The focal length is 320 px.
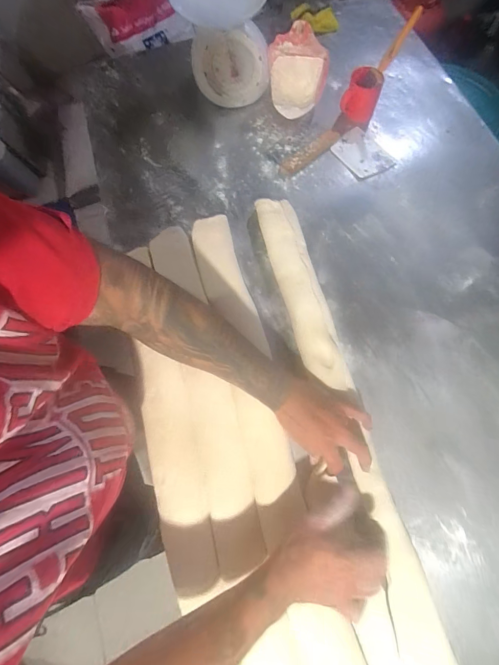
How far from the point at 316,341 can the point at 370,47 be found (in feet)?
2.570

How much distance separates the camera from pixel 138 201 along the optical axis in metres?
0.674

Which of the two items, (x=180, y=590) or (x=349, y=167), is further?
(x=349, y=167)

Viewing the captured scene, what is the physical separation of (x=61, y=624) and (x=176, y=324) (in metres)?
0.616

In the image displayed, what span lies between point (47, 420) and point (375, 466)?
1.427 ft

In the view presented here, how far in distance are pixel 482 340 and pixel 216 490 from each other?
0.508 metres

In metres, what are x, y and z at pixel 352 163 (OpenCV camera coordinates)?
(0.222, -0.366, 0.631)

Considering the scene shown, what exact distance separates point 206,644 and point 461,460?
1.361 feet

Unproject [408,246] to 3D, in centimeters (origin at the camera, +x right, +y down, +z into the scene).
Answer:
(31.3, -17.2, 58.7)

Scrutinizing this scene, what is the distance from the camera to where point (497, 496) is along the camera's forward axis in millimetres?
489

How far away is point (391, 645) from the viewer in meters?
0.468

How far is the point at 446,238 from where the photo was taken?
1.878 ft

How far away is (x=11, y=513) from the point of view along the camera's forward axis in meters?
0.248

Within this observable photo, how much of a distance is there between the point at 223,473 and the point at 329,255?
421mm

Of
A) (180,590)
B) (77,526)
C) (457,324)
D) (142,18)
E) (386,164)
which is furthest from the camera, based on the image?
(142,18)

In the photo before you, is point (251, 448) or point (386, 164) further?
point (386, 164)

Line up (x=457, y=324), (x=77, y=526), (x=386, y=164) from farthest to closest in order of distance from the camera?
(x=386, y=164) > (x=457, y=324) > (x=77, y=526)

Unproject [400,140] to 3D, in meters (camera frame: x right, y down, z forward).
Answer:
(0.335, -0.428, 0.636)

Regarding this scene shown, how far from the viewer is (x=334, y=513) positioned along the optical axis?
1.416 feet

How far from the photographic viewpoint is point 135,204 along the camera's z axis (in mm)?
673

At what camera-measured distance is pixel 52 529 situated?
28.3 cm

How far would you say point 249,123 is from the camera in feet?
2.260

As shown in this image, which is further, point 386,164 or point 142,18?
point 142,18
